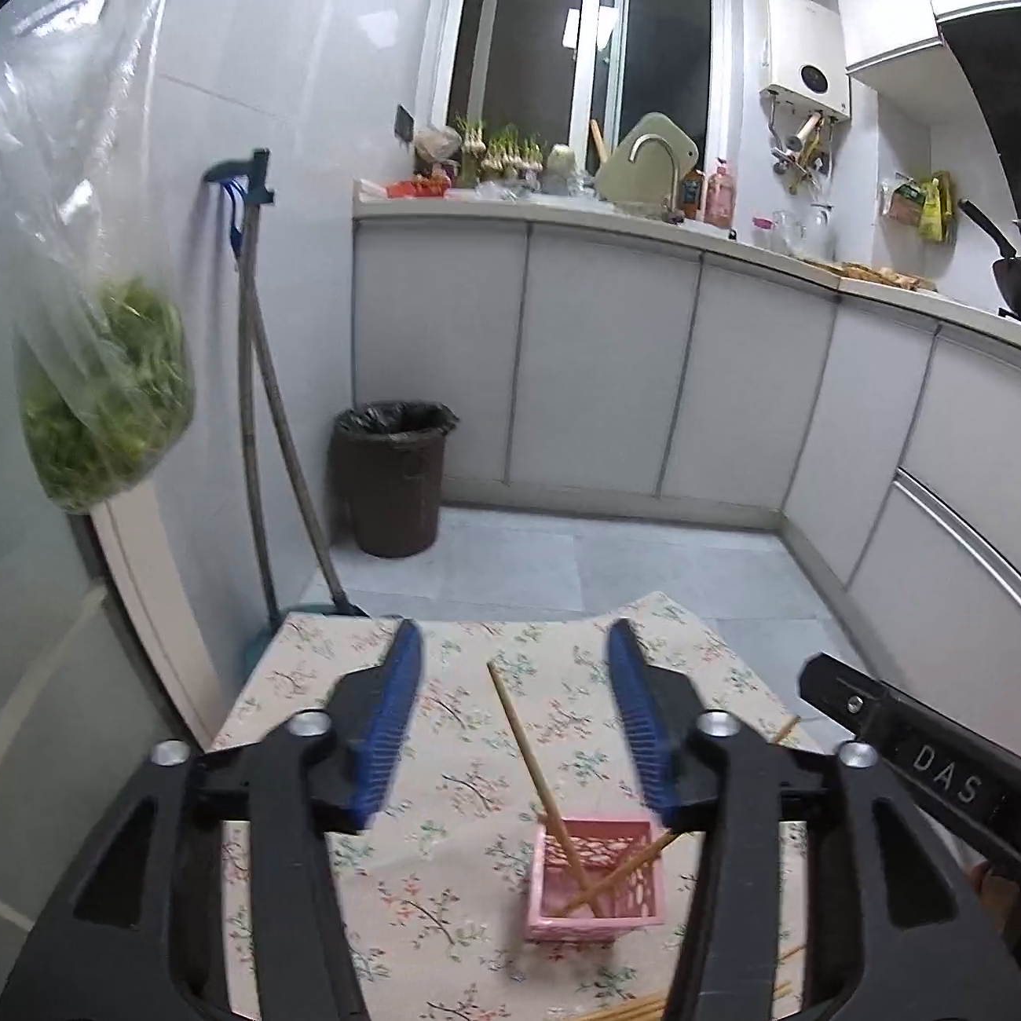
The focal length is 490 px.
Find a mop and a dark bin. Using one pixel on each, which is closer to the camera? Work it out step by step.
Mop: at (276, 393), depth ≈ 55.2 cm
Dark bin: at (393, 480), depth ≈ 96.8 cm
Compare the depths: 55.2 < 96.8
Closer: mop
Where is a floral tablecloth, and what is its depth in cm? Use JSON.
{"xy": [455, 755], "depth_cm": 37.8}
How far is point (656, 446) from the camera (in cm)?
118.7
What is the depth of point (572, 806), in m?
0.34
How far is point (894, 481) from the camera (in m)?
0.79
